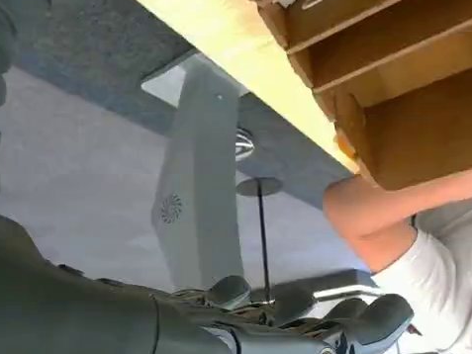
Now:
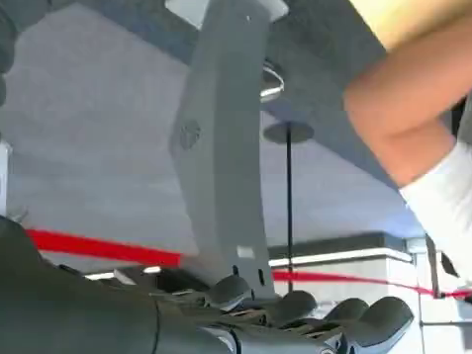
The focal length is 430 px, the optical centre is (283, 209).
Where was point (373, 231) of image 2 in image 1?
[345, 269]
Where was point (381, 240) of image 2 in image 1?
[354, 278]
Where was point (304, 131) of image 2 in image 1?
[273, 184]
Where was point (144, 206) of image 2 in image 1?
[118, 261]
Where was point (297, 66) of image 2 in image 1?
[265, 131]
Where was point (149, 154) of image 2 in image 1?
[124, 213]
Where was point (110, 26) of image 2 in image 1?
[88, 105]
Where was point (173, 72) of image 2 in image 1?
[151, 142]
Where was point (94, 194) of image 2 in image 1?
[66, 253]
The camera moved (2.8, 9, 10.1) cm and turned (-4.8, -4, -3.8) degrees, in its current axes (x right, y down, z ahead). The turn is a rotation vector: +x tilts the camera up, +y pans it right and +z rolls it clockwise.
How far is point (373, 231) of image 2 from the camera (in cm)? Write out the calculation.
In image 1: (345, 269)
Lens distortion: small
With the camera's turn undone = (345, 269) rotated by (4.8, 4, 3.8) degrees = (372, 238)
Disparity in y = 238 − 231 = 7 px, too small to triangulate
Depth by eye ≈ 568.8 cm
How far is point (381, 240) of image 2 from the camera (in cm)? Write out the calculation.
In image 1: (354, 278)
Lens distortion: small
With the camera's turn undone = (354, 278) rotated by (4.8, 4, 3.8) degrees = (381, 248)
Disparity in y = 248 − 240 = 8 px, too small to triangulate
Depth by eye ≈ 564.8 cm
